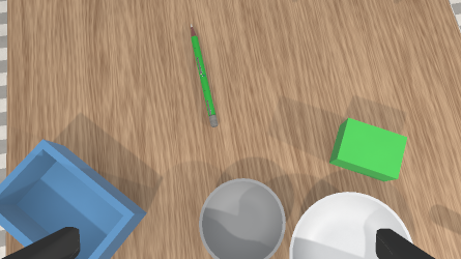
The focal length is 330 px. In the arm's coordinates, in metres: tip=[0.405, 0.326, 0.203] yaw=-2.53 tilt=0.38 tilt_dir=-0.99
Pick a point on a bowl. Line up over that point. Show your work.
Bowl: pixel (241, 223)
Spot straight below the gripper: (245, 217)
Offset right in the picture ≈ -0.003 m
Offset up in the picture ≈ -0.005 m
Picture right, in the arm's axes = (cos(yaw), sin(yaw)) = (cos(-2.53), sin(-2.53)) = (-0.819, -0.574)
Picture up, in the arm's axes = (-sin(yaw), cos(yaw)) = (0.574, -0.819)
Move = offset right * picture right + offset up * picture up = -0.003 * (-0.819, -0.574) + (-0.005) * (0.574, -0.819) = (0.000, 0.006) m
Goal = tip + move = (0.405, 0.326) + (0.000, 0.006) = (0.405, 0.332) m
Distance to move = sqrt(0.000^2 + 0.006^2) = 0.006 m
Already lined up (within 0.02 m)? 0.006 < 0.02, so yes
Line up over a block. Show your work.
Block: pixel (368, 150)
Spot straight below the gripper: (245, 217)
Offset right in the picture ≈ 0.125 m
Offset up in the picture ≈ 0.066 m
Picture right, in the arm's axes = (cos(yaw), sin(yaw)) = (cos(-2.53), sin(-2.53)) = (-0.819, -0.574)
Picture up, in the arm's axes = (-sin(yaw), cos(yaw)) = (0.574, -0.819)
Move = offset right * picture right + offset up * picture up = 0.125 * (-0.819, -0.574) + 0.066 * (0.574, -0.819) = (-0.064, -0.126) m
Goal = tip + move = (0.405, 0.326) + (-0.064, -0.126) = (0.341, 0.200) m
Distance to move = sqrt((-0.064)^2 + (-0.126)^2) = 0.141 m
Already lined up (within 0.02 m)? 0.141 >= 0.02, so no
